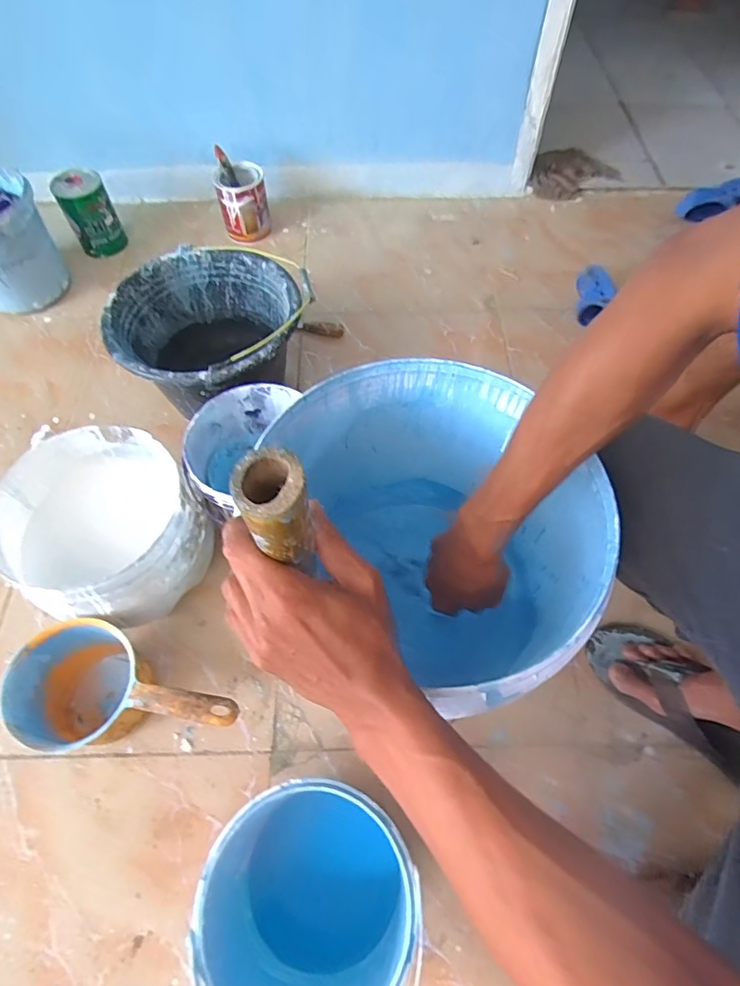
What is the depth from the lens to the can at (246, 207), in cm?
112.2
